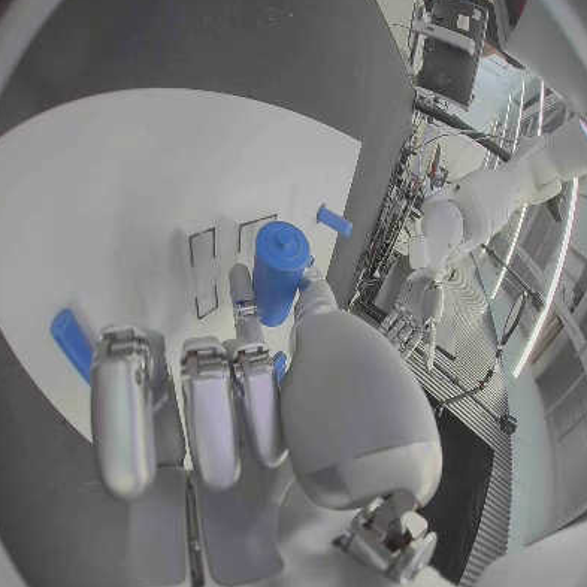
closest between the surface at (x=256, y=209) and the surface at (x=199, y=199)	The surface at (x=199, y=199).
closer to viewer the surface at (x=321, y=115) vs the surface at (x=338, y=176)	The surface at (x=321, y=115).
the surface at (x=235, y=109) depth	11cm.
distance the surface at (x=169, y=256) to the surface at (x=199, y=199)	3cm.
